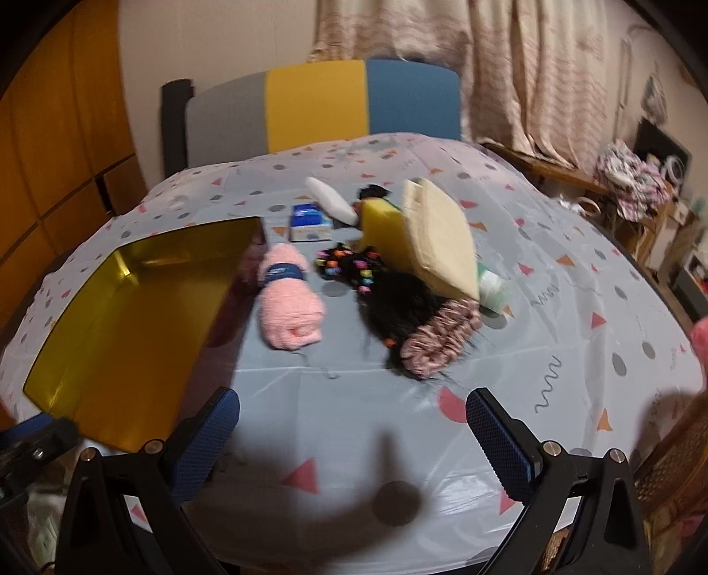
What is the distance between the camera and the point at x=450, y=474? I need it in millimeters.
147 mm or so.
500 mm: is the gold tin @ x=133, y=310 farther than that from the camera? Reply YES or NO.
NO
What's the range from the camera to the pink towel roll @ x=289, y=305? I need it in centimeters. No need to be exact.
The depth is 21 cm.
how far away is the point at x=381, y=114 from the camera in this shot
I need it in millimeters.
It's 811 mm away.
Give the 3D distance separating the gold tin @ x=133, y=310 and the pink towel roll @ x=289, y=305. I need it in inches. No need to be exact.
The distance is about 9 in.
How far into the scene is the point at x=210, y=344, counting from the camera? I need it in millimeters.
Maybe 166 mm.
